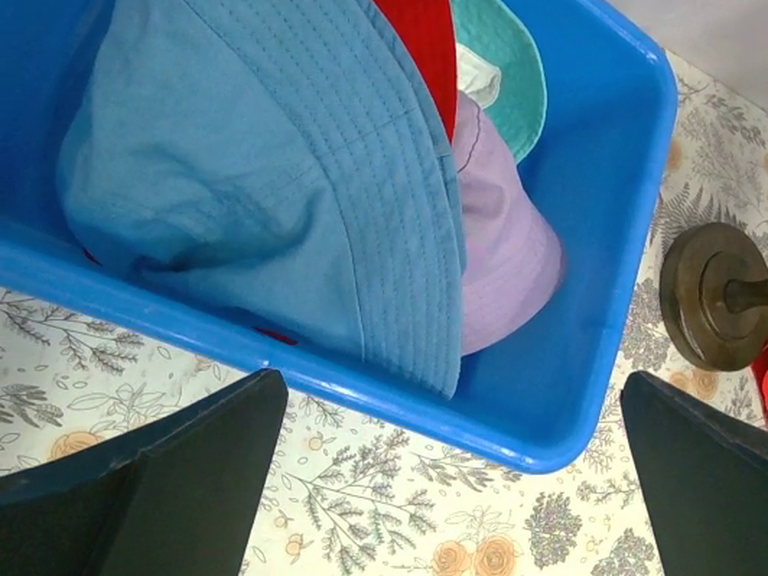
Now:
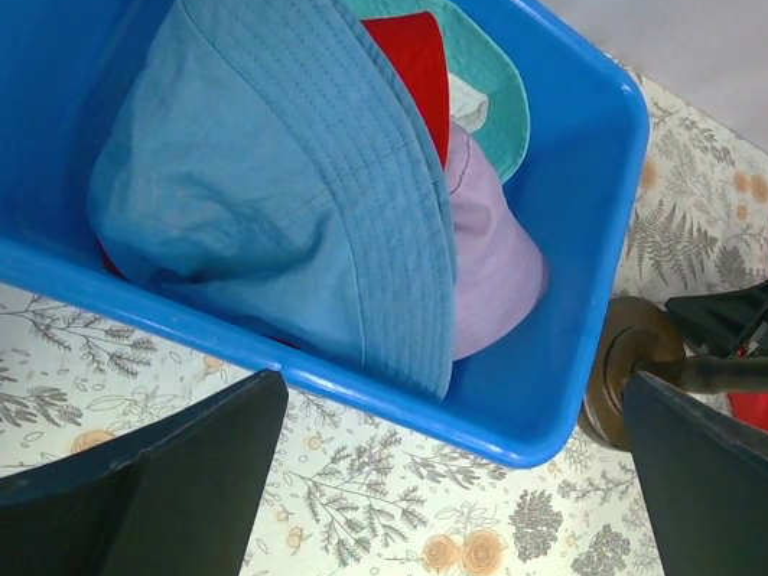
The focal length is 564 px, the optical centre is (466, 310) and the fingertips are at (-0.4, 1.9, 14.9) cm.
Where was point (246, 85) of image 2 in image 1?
[221, 43]
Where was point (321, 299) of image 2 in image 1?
[313, 289]
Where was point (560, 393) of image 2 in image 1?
[580, 391]
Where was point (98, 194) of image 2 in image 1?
[65, 173]
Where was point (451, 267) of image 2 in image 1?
[458, 253]
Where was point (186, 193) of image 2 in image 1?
[158, 168]
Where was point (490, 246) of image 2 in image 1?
[502, 230]
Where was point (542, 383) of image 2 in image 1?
[559, 380]
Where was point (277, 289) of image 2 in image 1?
[265, 277]
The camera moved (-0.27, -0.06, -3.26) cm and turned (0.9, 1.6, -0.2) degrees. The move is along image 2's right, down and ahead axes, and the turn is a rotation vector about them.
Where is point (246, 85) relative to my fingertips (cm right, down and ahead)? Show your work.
Same point in image 1: (221, 43)
Lens distortion: small
Corrected for the turn = (221, 43) rotated by (-0.9, -1.6, 0.2) degrees = (205, 50)
Shift in x = 205 - 246 = -41 px
Pixels from centre = 205 - 466 = -261 px
Depth = (focal length × move right - pixels from centre × move ahead) / shift = (564 × (-0.27) - (-261) × (-3.26)) / (-41) = (-152.28 - 850.86) / (-41) = -1003.14 / (-41) = 24.5 cm
Right of the camera ≈ -9.7 cm
Down from the camera ≈ -9.8 cm
From the fingertips = (right, down, depth) - fingertips = (-9.7, -9.8, 24.5) - (-0.4, 1.9, 14.9) = (-9.3, -11.7, 9.6) cm
Between the fingers? no
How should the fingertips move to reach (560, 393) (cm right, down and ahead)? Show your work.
Same point in image 1: (580, 391)
Lens distortion: small
Corrected for the turn = (580, 391) rotated by (-0.9, -1.6, 0.2) degrees = (564, 400)
Shift in y = 400 - 393 = 7 px, too small to triangulate
Depth ≈ 38.1 cm
Right of the camera = (x - centre x) × depth / focal length = (560 - 466) × 38.1 / 564 = 6.4 cm
Down from the camera = (y - centre y) × depth / focal length = (393 - 310) × 38.1 / 564 = 5.6 cm
From the fingertips = (right, down, depth) - fingertips = (6.4, 5.6, 38.1) - (-0.4, 1.9, 14.9) = (6.8, 3.7, 23.2) cm
Between the fingers? no
